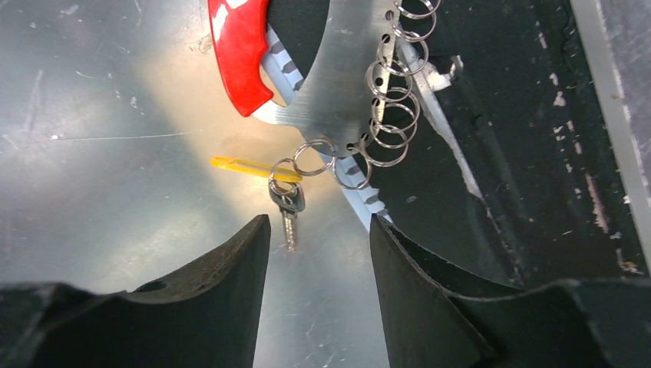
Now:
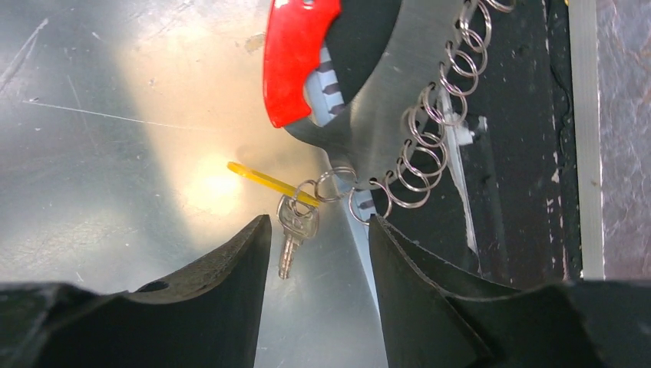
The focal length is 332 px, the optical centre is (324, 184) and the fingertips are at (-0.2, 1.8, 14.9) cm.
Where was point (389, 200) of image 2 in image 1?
[367, 163]
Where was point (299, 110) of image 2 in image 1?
[260, 96]
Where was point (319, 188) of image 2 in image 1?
[298, 163]
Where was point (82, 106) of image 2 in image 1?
[90, 135]
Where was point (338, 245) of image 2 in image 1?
[334, 213]
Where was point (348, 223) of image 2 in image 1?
[341, 190]
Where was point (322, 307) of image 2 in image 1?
[332, 276]
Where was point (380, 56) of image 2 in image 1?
[325, 23]
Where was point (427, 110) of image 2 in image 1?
[385, 64]
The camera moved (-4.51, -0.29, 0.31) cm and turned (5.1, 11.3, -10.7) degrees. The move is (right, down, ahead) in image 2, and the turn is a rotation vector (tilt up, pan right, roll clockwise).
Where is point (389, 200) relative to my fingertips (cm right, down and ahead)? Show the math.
Same point in image 1: (367, 163)
Lens distortion: small
With the camera's turn undone = (367, 163) rotated by (-5.1, -11.3, 10.7) degrees = (302, 195)
Shift in x = 302 - 389 = -87 px
Pixels from centre = 302 - 324 = -22 px
Depth = (focal length × move right - pixels from centre × move ahead) / shift = (332 × (-4.51) - (-22) × 0.31) / (-87) = (-1497.32 - (-6.82)) / (-87) = -1490.5 / (-87) = 17.1 cm
Right of the camera = (x - centre x) × depth / focal length = (389 - 324) × 17.1 / 332 = 3.3 cm
Down from the camera = (y - centre y) × depth / focal length = (200 - 184) × 17.1 / 332 = 0.8 cm
From the fingertips = (right, down, depth) - fingertips = (3.3, 0.8, 17.1) - (-0.2, 1.8, 14.9) = (3.5, -1.0, 2.2) cm
Between the fingers? no
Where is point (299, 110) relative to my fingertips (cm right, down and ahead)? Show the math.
Same point in image 1: (260, 96)
Lens distortion: small
With the camera's turn undone = (260, 96) rotated by (-5.1, -11.3, 10.7) degrees = (207, 106)
Shift in x = 207 - 299 = -92 px
Pixels from centre = 207 - 324 = -117 px
Depth = (focal length × move right - pixels from centre × move ahead) / shift = (332 × (-4.51) - (-117) × 0.31) / (-92) = (-1497.32 - (-36.27)) / (-92) = -1461.05 / (-92) = 15.9 cm
Right of the camera = (x - centre x) × depth / focal length = (299 - 324) × 15.9 / 332 = -1.2 cm
Down from the camera = (y - centre y) × depth / focal length = (110 - 184) × 15.9 / 332 = -3.5 cm
From the fingertips = (right, down, depth) - fingertips = (-1.2, -3.5, 15.9) - (-0.2, 1.8, 14.9) = (-1.0, -5.3, 1.0) cm
Between the fingers? no
